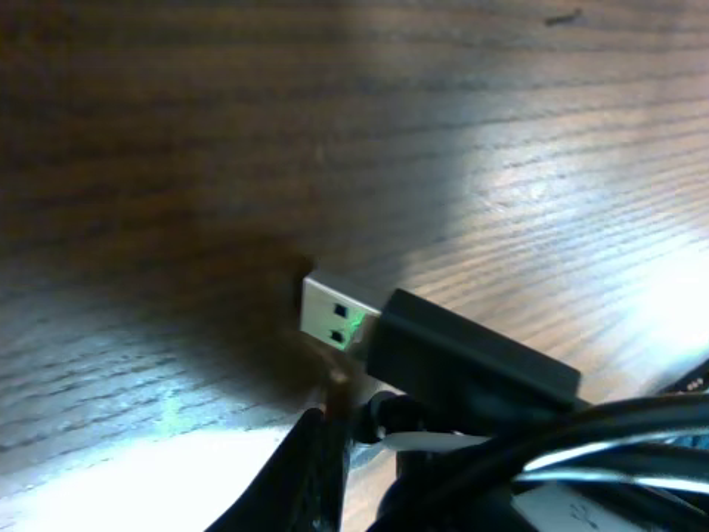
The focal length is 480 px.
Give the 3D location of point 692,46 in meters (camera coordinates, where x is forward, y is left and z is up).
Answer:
(0.094, -0.069, 0.045)

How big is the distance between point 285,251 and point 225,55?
0.093 feet

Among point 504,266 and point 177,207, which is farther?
point 504,266

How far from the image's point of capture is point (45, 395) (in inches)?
2.43

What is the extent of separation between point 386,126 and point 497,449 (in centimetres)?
5.0

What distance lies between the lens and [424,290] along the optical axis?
3.77 inches

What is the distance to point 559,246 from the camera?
11.7cm

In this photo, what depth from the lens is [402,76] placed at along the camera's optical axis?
61 mm

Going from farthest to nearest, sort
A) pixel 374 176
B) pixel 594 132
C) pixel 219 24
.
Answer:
1. pixel 594 132
2. pixel 374 176
3. pixel 219 24

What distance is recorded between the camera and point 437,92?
0.216 ft

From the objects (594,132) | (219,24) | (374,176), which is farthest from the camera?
(594,132)

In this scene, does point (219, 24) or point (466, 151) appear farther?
point (466, 151)

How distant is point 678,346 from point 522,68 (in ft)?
0.95

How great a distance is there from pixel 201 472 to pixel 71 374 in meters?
0.04

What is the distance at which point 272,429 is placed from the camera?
0.317 feet

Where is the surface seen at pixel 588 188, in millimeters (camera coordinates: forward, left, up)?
(107, -53, 18)

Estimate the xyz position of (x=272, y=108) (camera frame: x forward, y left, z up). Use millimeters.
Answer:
(54, 9, 18)

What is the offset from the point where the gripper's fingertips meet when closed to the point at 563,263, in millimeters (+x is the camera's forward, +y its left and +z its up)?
(31, -54, 34)

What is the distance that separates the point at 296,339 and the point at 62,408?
3.5 centimetres

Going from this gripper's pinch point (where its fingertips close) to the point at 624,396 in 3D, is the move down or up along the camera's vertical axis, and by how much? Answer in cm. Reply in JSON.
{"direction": "down", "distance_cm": 5.0}

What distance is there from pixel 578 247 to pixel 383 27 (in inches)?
3.62

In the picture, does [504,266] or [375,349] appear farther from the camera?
[504,266]

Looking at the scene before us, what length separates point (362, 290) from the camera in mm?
76

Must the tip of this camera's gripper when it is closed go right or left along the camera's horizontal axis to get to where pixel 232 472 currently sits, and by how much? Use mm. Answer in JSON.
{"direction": "left", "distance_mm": 27}

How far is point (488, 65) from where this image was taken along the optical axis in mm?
68

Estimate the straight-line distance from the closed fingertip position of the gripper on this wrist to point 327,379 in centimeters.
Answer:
1.4

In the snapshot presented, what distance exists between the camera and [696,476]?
0.221 ft
